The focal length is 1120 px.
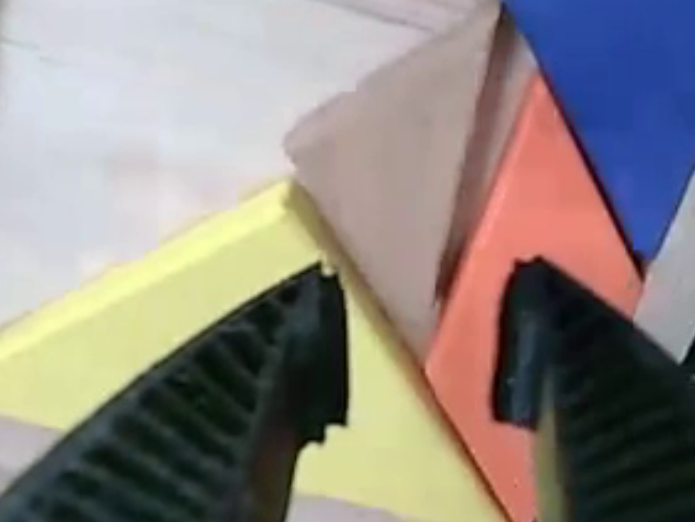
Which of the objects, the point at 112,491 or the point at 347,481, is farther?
the point at 347,481

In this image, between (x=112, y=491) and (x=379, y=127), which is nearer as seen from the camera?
(x=112, y=491)

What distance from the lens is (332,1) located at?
149 mm

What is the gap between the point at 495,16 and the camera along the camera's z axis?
148mm

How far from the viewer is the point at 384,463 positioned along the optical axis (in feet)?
0.588

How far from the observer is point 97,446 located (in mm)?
104

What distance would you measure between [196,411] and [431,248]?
0.194ft

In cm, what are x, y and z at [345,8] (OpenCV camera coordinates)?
(0.0, -3.4, 15.0)

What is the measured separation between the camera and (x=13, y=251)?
0.174 metres

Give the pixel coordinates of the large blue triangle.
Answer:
(622, 11)

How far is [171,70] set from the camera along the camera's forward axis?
157mm

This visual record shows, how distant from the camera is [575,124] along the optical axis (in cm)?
14.8

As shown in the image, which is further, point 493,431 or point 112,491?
point 493,431

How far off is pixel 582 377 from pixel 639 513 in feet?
0.065

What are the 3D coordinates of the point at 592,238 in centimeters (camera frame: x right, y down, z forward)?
(3.4, -0.3, 15.6)

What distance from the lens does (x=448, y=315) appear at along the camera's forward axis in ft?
0.539

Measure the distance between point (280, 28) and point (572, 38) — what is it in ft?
0.130

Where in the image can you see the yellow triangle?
[176,322]
